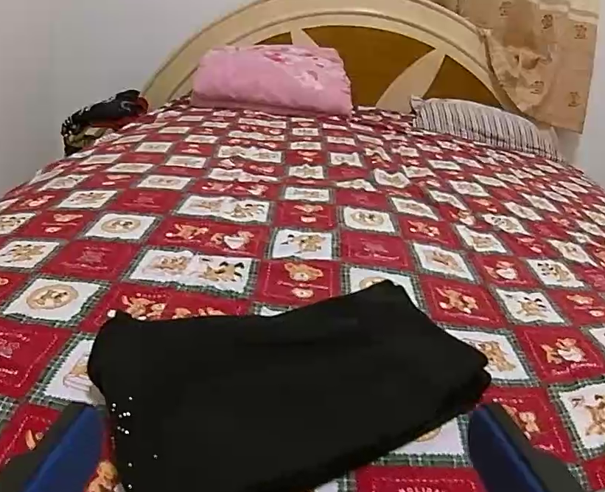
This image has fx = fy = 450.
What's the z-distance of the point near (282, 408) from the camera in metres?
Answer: 0.28 m
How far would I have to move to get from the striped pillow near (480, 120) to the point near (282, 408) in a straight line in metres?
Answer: 1.62 m
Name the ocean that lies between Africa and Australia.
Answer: The Indian Ocean lies between Africa and Australia.
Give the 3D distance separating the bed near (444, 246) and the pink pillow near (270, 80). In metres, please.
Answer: 1.08 m
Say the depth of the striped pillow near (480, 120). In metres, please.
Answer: 1.62 m
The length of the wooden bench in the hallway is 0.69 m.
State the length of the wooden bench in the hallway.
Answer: 0.69 m
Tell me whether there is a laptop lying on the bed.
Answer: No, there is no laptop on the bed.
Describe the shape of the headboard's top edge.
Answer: A curved arch
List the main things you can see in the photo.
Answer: There is a bed with a patterned cover, a pink bundle, a striped pillow, a folded black cloth, a dark pile of fabric, a curtain and a pair of gripper fingers.
